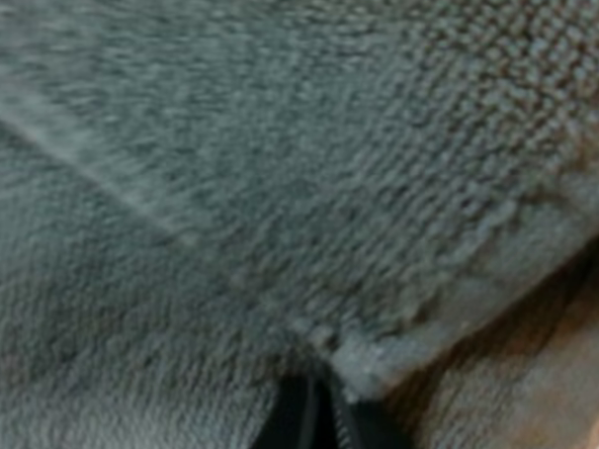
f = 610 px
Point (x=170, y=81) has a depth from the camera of 12.0 centimeters.
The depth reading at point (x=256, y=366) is 13.1 centimeters.
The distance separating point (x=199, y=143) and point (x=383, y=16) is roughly 4.2 centimeters.
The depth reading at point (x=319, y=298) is 12.6 centimeters.
